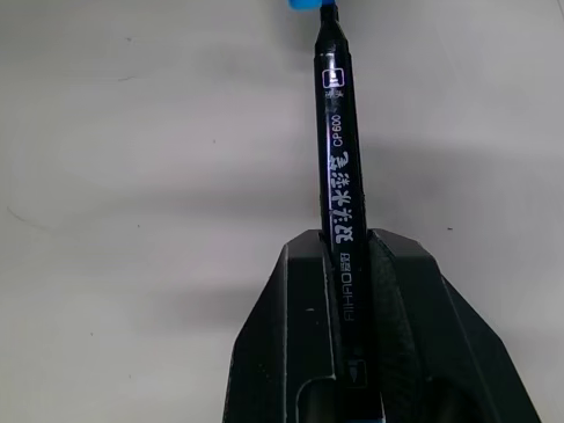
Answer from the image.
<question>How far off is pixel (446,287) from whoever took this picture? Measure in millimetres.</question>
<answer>I'd say 70mm.</answer>
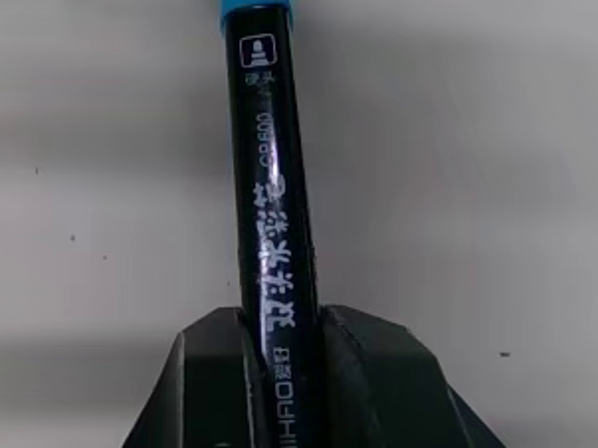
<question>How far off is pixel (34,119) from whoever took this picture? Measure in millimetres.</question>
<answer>I'd say 145mm.</answer>
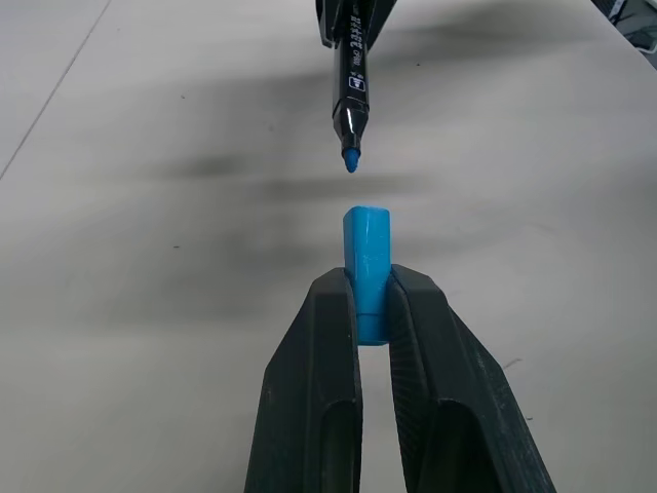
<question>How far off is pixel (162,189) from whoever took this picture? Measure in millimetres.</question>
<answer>I'd say 203mm.</answer>
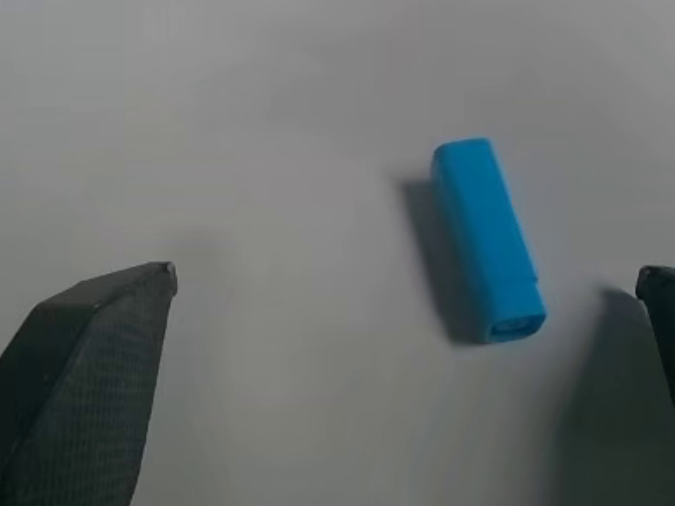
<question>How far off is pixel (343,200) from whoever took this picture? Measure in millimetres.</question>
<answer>I'd say 121mm.</answer>
